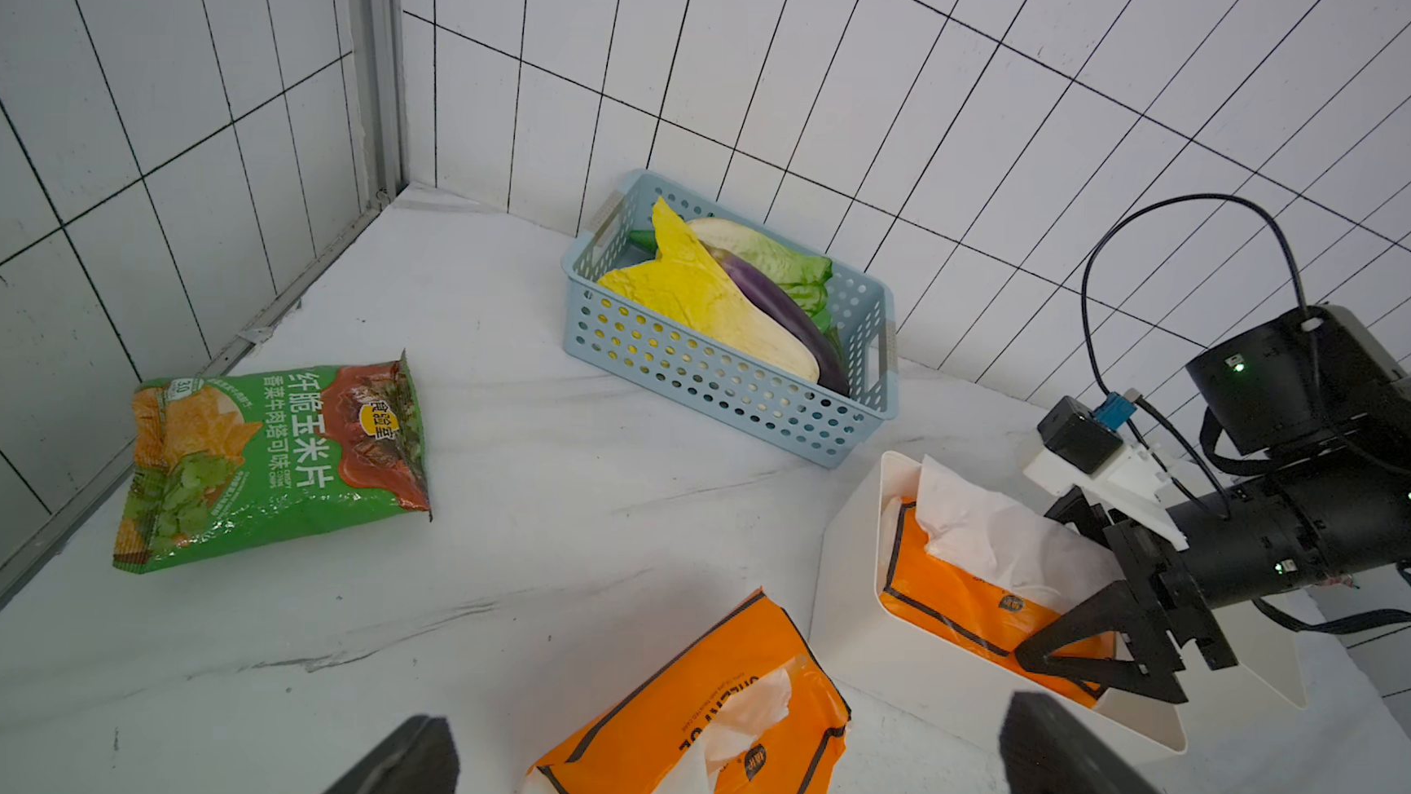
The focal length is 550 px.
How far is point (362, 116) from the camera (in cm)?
51.3
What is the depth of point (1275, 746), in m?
0.48
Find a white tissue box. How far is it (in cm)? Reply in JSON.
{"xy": [873, 649], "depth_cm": 33.7}
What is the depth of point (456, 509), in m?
0.36
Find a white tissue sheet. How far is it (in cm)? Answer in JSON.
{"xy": [1004, 544], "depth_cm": 34.3}
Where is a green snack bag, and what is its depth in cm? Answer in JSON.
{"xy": [270, 455], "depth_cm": 30.3}
